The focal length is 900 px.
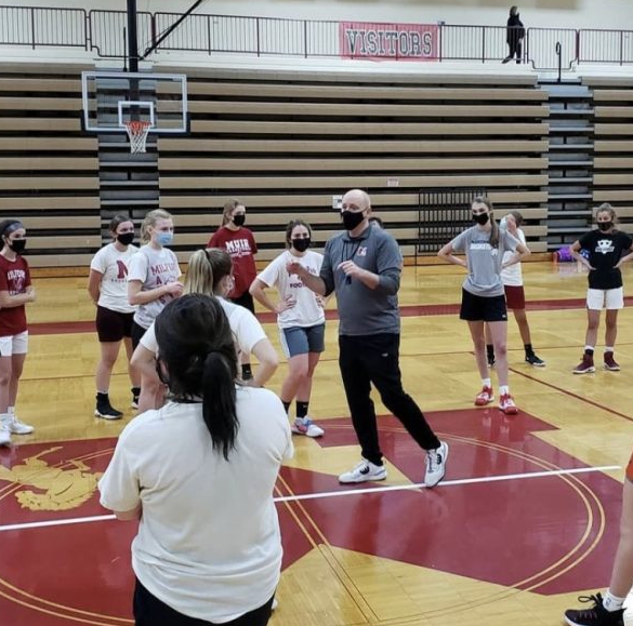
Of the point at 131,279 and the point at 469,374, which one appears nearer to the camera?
the point at 131,279

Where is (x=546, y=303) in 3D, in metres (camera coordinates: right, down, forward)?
(3.81, -0.16, 14.72)

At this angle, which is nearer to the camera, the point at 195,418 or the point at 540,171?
the point at 195,418

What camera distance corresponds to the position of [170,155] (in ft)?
69.4

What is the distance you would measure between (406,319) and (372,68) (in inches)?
427

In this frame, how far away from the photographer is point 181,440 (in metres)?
2.30

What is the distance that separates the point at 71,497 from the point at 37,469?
29.4 inches

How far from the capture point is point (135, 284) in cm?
679

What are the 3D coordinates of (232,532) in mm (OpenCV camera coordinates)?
(-221, 578, 2367)

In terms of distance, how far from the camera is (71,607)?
442 centimetres

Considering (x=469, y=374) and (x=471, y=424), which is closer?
(x=471, y=424)

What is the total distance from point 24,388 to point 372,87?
15.1 metres

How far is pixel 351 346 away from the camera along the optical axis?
5716 millimetres

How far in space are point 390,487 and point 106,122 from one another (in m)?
14.8

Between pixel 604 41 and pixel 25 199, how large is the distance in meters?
15.4

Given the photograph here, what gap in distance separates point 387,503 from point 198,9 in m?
17.6

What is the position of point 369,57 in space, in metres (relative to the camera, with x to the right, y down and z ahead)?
(1.32, -6.31, 22.22)

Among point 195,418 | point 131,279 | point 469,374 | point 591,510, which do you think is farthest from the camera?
point 469,374

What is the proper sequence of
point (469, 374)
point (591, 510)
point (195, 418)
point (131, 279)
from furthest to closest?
point (469, 374) > point (131, 279) > point (591, 510) > point (195, 418)

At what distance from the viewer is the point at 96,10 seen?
20.5 m

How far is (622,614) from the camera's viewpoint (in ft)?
13.1

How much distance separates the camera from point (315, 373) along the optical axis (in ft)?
32.4

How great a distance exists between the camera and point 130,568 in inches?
191
